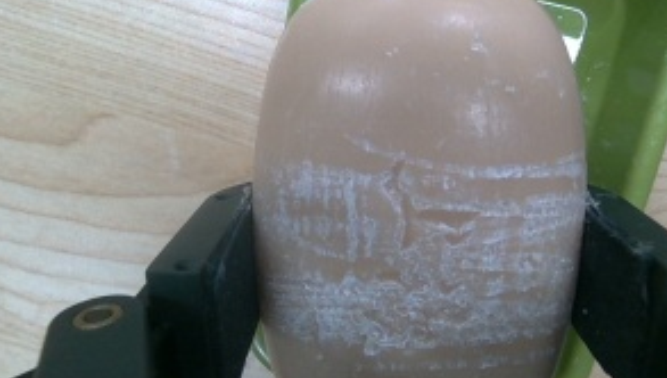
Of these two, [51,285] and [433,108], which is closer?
[433,108]

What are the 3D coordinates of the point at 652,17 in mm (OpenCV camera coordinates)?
(80, -43, 118)

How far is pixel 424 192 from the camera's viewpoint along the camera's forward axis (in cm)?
7.3

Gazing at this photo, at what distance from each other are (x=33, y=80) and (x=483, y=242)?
0.486 ft

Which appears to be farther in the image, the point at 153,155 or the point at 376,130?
the point at 153,155

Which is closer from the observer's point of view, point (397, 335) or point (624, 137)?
point (397, 335)

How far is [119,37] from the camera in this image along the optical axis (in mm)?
155

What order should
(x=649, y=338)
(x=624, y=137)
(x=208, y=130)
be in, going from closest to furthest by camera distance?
(x=649, y=338) < (x=624, y=137) < (x=208, y=130)

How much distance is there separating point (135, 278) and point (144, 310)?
10.5 cm

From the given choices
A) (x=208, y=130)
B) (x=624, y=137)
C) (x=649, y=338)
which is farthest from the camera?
(x=208, y=130)

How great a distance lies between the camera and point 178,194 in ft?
0.528

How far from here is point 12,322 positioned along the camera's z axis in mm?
175

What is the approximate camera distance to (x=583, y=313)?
84 mm

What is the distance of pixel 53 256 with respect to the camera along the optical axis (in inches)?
6.66

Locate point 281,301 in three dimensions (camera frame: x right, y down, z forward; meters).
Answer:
(-0.009, 0.019, 0.085)

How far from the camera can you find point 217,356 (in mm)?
72

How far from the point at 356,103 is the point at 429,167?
1.4cm

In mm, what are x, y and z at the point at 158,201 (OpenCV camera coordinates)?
(-55, 4, 162)

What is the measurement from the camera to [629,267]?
0.071 m

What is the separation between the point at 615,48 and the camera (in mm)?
129

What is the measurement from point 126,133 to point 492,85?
12.4 centimetres

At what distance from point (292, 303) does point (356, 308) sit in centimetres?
1.2
